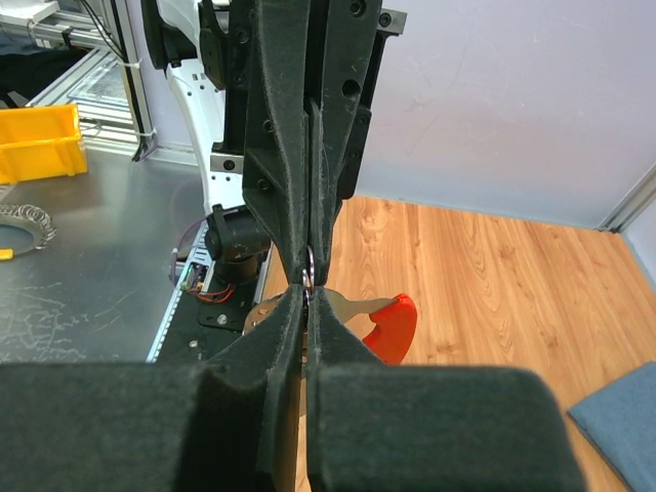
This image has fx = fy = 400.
- point (566, 255) depth: 770 mm
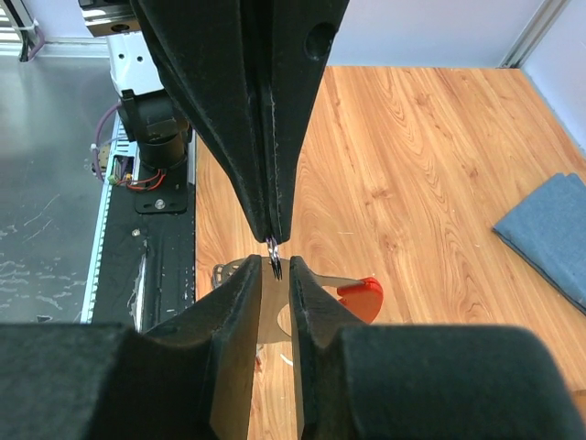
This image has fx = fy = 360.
- point (323, 112) depth: 648 mm
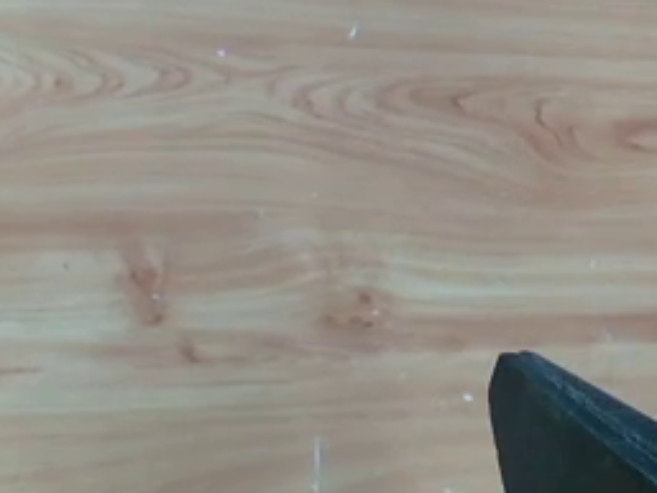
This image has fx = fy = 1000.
- point (54, 121) depth: 414 mm
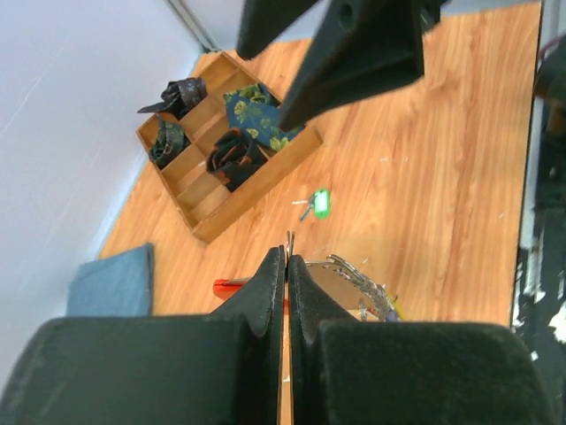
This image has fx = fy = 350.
- point (225, 189) depth: 617 mm
